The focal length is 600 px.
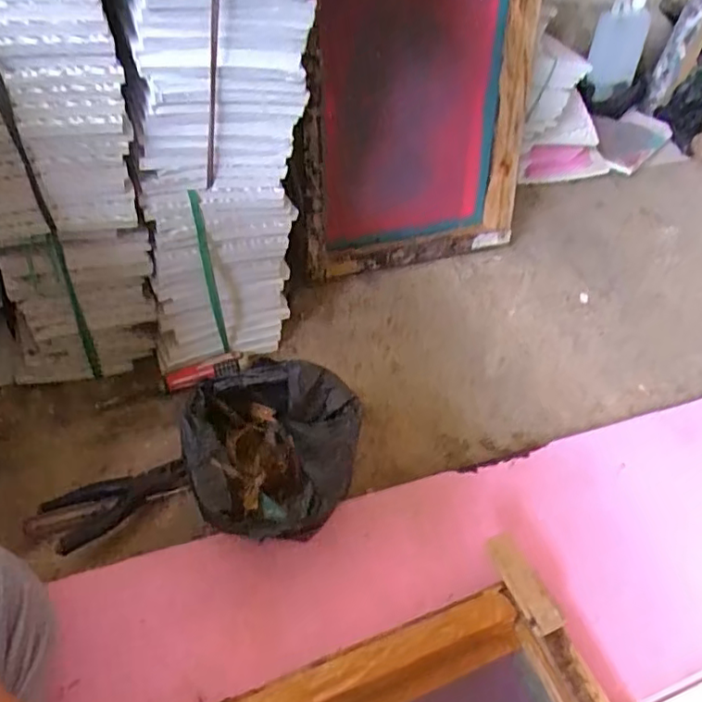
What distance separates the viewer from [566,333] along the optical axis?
0.879 m

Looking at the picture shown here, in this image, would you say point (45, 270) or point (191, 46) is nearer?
point (191, 46)

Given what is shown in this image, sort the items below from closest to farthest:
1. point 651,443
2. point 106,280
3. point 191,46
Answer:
point 191,46, point 106,280, point 651,443

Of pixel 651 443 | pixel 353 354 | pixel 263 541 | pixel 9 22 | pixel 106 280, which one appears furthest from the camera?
pixel 353 354

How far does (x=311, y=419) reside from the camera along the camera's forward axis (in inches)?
22.57

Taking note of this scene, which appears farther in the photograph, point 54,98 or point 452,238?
point 452,238

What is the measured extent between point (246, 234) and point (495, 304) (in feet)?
1.342

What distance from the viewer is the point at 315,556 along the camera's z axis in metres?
0.602

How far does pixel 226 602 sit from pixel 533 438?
1.343 ft

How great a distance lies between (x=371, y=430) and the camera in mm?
753

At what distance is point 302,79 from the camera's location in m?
0.564

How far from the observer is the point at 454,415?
0.765 metres

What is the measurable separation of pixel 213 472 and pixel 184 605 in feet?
0.408

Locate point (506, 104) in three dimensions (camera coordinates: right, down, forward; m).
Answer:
(0.220, -0.350, 0.858)

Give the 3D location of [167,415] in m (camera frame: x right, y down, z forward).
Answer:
(-0.217, 0.076, 0.713)

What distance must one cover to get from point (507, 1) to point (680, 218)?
0.507m

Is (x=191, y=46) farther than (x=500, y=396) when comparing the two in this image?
No

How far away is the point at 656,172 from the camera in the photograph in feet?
3.718

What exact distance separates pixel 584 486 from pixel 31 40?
26.75 inches

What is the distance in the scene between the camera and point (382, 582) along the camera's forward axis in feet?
1.988

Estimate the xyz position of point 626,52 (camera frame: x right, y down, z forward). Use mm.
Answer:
(526, -570, 1154)

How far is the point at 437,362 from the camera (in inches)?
32.91

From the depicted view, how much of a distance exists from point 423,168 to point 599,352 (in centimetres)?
44.4
